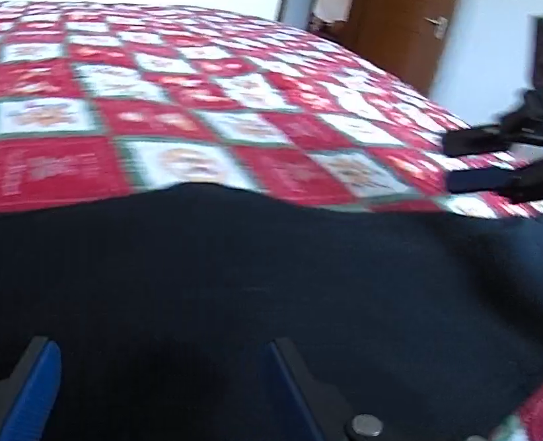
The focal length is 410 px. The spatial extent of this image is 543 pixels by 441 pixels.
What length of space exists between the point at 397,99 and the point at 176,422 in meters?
0.831

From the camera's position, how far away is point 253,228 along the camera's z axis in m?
0.199

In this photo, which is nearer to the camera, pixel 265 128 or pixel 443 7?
pixel 265 128

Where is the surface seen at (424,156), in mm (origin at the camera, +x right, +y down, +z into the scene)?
(191, -77, 467)

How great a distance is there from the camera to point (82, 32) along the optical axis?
0.635 meters

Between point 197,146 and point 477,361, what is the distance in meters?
0.246

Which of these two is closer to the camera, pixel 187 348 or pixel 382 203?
pixel 187 348

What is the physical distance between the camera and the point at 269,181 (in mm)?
297

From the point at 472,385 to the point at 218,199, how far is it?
17.1 cm

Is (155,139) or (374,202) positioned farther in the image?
(374,202)

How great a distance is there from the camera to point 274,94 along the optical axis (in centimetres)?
53.2

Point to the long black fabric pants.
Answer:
(119, 313)

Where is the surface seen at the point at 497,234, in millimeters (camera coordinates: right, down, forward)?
(207, 9, 324)

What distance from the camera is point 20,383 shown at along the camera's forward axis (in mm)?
73

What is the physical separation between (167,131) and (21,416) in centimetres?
27.3

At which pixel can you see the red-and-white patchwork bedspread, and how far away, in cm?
(53, 108), 29.2 cm

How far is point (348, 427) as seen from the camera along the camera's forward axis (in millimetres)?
75

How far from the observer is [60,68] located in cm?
40.4

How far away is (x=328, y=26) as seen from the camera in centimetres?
445.2
